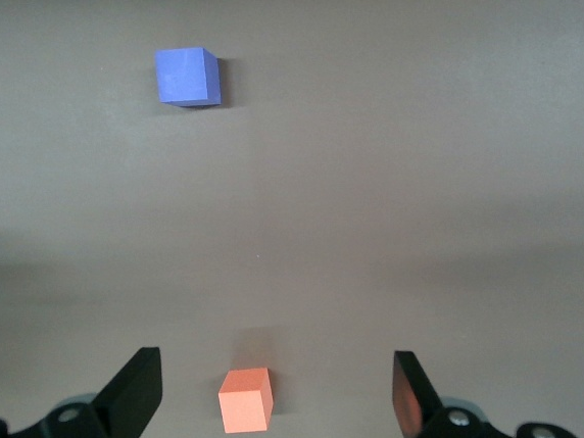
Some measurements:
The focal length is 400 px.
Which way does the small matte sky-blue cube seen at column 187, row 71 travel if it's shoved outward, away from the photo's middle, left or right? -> left
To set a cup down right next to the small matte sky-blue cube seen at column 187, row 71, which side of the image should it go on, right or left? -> left
